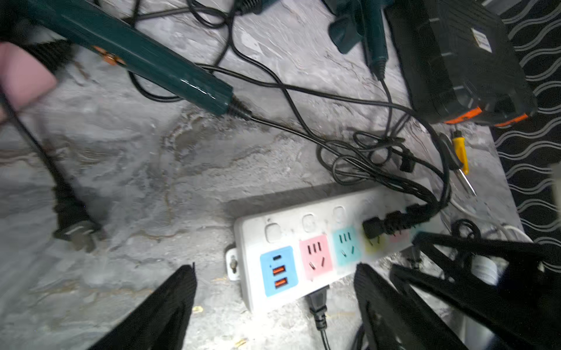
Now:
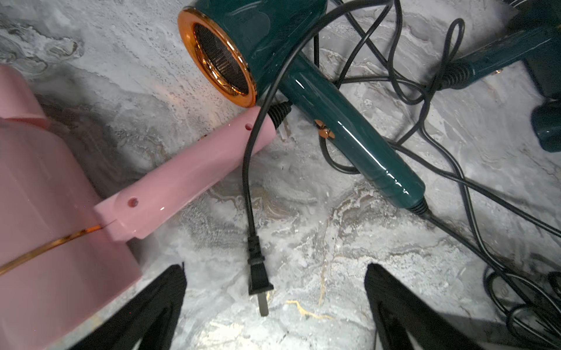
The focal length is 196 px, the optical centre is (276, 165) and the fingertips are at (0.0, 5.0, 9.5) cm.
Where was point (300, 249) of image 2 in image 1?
[134, 184]
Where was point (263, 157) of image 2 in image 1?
[57, 106]
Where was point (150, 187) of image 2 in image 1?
out of view
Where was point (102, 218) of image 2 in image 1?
out of view
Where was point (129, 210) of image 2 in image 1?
out of view
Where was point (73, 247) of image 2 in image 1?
out of view
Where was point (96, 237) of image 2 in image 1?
out of view
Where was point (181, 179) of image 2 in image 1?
out of view
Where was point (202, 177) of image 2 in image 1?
out of view
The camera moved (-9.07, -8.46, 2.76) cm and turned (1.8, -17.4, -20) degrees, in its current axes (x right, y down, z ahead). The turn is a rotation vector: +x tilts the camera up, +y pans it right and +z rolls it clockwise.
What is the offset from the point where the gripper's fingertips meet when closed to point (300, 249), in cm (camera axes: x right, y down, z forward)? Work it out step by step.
Match in image 1: (134, 184)
Lens distortion: small
With the camera's turn undone = (134, 184) rotated by (-1.8, 17.4, 20) degrees = (210, 154)
Shift in y = 154 - 249 = -95 px
Pixels from centre = 154 - 165 = -11 px
Depth = (focal length * move down - pixels from centre * move ahead) / shift = (196 * (-8.46) - (-11) * 2.76) / (-95) = (-1658.16 - (-30.36)) / (-95) = -1627.8 / (-95) = 17.1 cm
Right of the camera: about 2.2 cm
Down from the camera: about 6.9 cm
From the fingertips = (right, down, depth) - fingertips = (2.2, 6.9, 17.1) - (0.0, 5.0, 9.5) = (2.2, 1.9, 7.6) cm
If I closed now, would that point be between the fingertips? no
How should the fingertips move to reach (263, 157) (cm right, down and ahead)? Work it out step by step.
Match in image 1: (57, 106)
Lens distortion: small
With the camera's turn undone = (57, 106) rotated by (-1.8, 17.4, 20) degrees = (183, 78)
Shift in x = 183 - 263 = -80 px
Pixels from centre = 183 - 276 = -93 px
Depth = (focal length * move right - pixels from centre * move ahead) / shift = (196 * (-9.07) - (-93) * 2.76) / (-80) = (-1777.72 - (-256.68)) / (-80) = -1521.04 / (-80) = 19.0 cm
Right of the camera = (x - centre x) * depth / focal length = (263 - 276) * 19.0 / 196 = -1.3 cm
Down from the camera = (y - centre y) * depth / focal length = (157 - 165) * 19.0 / 196 = -0.8 cm
From the fingertips = (right, down, depth) - fingertips = (-1.3, -0.8, 19.0) - (0.0, 5.0, 9.5) = (-1.3, -5.8, 9.5) cm
If I closed now, would that point be between the fingertips? no
